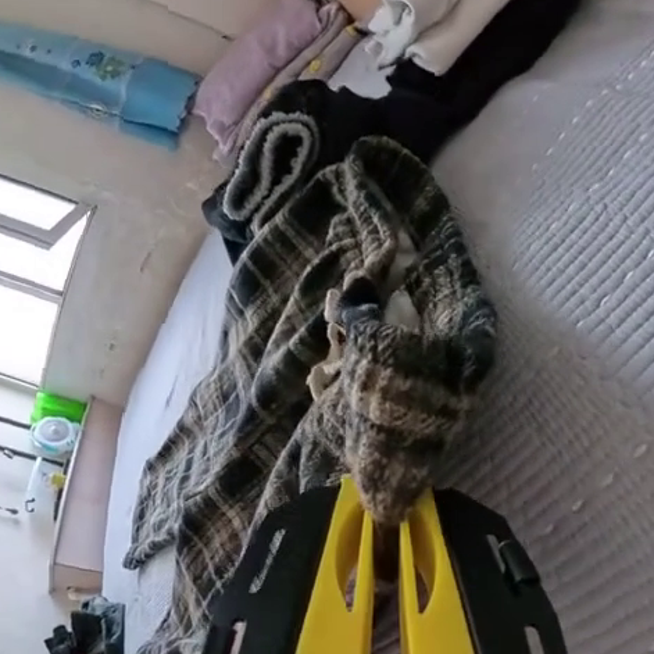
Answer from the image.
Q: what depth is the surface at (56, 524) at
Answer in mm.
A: 1581 mm
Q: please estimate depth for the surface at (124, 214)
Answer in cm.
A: 189.7 cm
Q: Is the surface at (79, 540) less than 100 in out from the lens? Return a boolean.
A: true
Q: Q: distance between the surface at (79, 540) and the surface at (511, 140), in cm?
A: 218.1 cm
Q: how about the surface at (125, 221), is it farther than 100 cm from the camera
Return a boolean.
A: true
